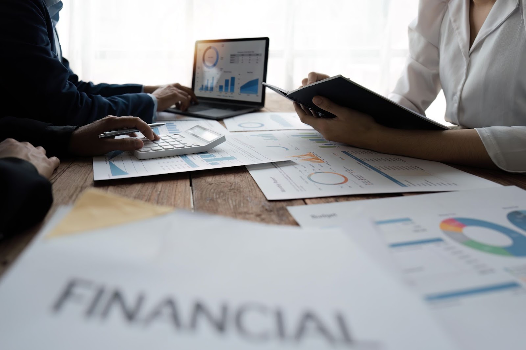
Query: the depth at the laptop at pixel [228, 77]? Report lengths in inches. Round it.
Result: 42 inches
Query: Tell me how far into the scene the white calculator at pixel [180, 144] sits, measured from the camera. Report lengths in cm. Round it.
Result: 63 centimetres
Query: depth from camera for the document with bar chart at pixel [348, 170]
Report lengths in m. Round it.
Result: 0.56 metres
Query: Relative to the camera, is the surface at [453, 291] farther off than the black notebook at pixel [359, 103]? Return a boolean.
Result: False
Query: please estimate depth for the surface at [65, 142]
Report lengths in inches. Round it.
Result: 23 inches
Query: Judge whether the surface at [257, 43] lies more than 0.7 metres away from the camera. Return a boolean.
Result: True
